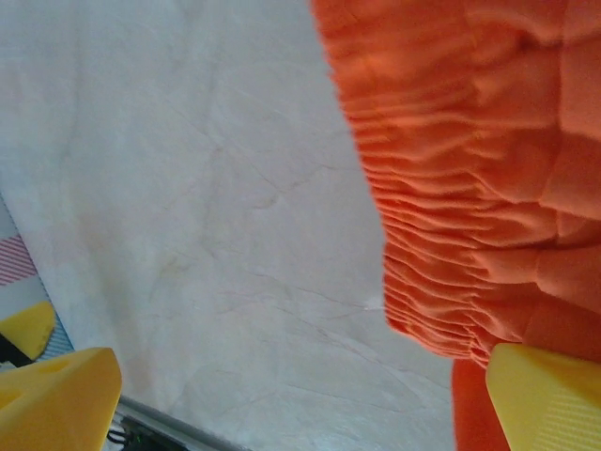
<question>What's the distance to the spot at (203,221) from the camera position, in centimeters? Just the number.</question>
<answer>28.6</answer>
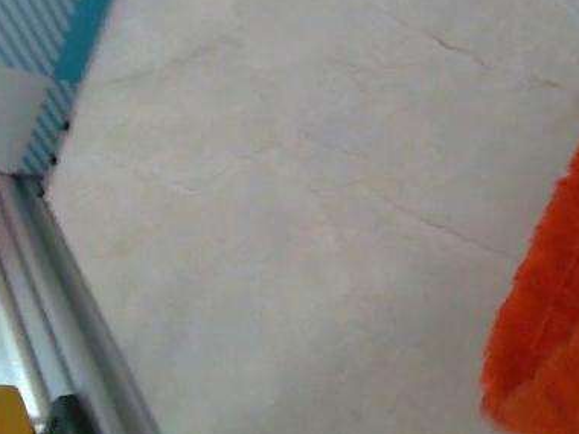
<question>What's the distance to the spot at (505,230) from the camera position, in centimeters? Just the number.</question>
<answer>16.5</answer>
